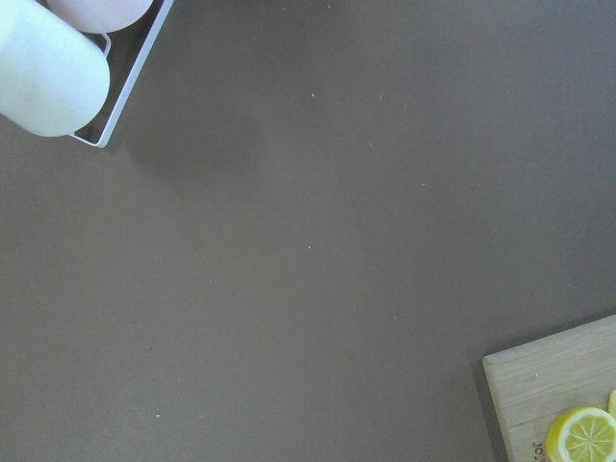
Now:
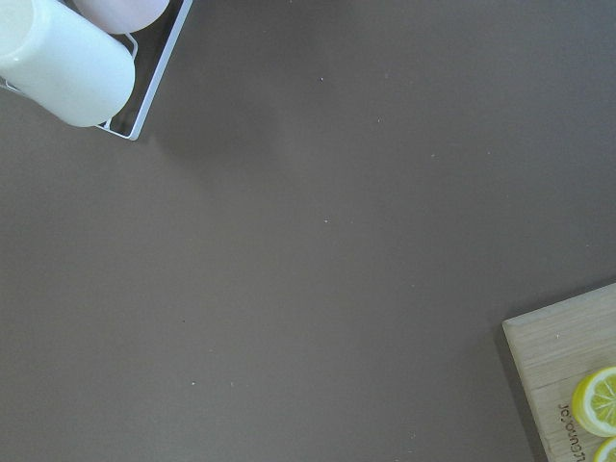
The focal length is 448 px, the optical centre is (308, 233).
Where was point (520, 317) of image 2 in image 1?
[500, 353]
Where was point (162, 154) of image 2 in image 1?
[133, 165]
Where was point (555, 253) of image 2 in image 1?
[538, 291]
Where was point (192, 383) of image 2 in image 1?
[156, 414]
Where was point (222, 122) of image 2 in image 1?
[203, 135]
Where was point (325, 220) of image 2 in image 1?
[309, 246]
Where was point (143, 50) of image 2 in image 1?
[118, 46]
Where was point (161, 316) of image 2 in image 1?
[124, 341]
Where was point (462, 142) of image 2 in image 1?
[453, 173]
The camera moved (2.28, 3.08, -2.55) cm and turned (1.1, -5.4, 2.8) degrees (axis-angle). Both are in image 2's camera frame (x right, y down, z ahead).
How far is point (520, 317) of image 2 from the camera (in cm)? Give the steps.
Match in image 1: (500, 353)
Lens distortion: small
With the camera's turn undone = (500, 353) rotated by (-1.1, 5.4, -2.8) degrees = (560, 357)
Parallax in x = 560 - 520 = 40 px
Pixels from centre = 560 - 308 = 252 px
Depth = (focal length * move right - pixels from centre * move ahead) / parallax = (448 * 2.28 - 252 * (-2.55)) / 40 = (1021.44 - (-642.6)) / 40 = 1664.04 / 40 = 41.6 cm
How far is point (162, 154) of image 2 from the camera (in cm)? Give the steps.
Match in image 1: (133, 165)
Lens distortion: small
With the camera's turn undone = (133, 165) rotated by (-1.1, 5.4, -2.8) degrees = (178, 183)
Parallax in y = 183 - 154 = 29 px
Pixels from centre = 183 - 233 = -50 px
Depth = (focal length * move down - pixels from centre * move ahead) / parallax = (448 * 3.08 - (-50) * (-2.55)) / 29 = (1379.84 - 127.5) / 29 = 1252.34 / 29 = 43.2 cm
